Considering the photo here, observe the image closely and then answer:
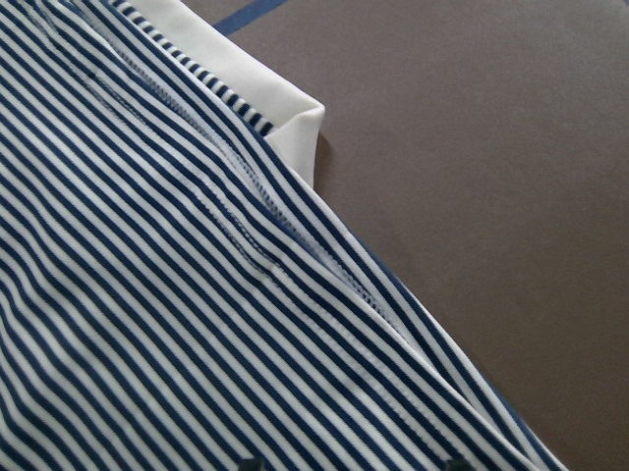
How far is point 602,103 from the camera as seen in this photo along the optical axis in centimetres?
20.0

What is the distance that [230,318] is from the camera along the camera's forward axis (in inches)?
6.87

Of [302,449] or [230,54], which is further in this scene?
[230,54]

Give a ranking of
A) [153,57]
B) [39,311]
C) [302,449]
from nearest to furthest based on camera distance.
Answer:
[302,449]
[39,311]
[153,57]

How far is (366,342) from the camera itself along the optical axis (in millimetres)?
168

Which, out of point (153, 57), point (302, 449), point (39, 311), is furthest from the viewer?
point (153, 57)

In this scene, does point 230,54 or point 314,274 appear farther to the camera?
point 230,54

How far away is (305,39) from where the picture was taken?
220mm

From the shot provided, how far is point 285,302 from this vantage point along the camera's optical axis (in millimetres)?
175

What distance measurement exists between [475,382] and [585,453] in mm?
47

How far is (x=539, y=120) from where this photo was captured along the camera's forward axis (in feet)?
0.66

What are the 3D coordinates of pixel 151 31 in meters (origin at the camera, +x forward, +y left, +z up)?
(0.214, 0.077, 0.096)

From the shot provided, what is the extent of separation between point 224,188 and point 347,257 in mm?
58

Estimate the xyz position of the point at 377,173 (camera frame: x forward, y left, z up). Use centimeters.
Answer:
(19.8, -2.7, 2.7)

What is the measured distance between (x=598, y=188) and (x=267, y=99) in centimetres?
14.5

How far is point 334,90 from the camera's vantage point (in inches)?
8.30

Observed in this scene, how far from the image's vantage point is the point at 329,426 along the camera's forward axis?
0.16 meters

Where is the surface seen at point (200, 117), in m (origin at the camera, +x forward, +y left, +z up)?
(0.198, 0.050, 0.051)

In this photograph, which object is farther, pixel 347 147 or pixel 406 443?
pixel 347 147

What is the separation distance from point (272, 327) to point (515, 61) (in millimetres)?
162

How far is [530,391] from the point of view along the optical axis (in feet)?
0.56

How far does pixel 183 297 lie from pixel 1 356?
74 millimetres

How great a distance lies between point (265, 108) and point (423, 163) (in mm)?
73
